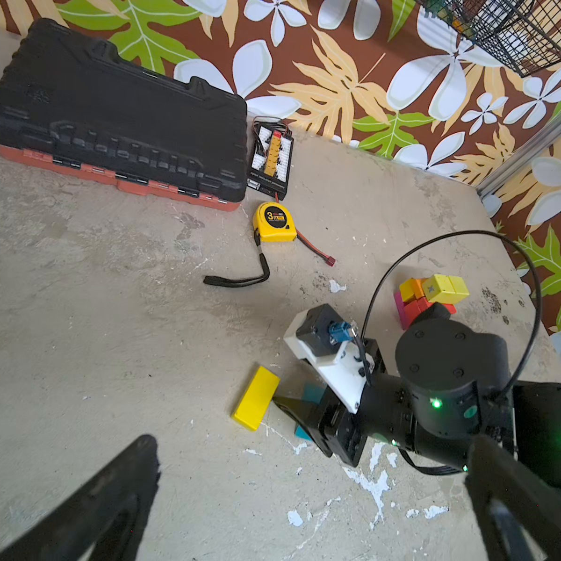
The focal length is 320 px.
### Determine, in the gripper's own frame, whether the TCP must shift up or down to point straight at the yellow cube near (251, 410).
For pointing at the yellow cube near (251, 410), the required vertical shift in the tool frame is down.

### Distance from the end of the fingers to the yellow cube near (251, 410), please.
The straight-line distance between the gripper tips and the yellow cube near (251, 410) is 10.1 in.

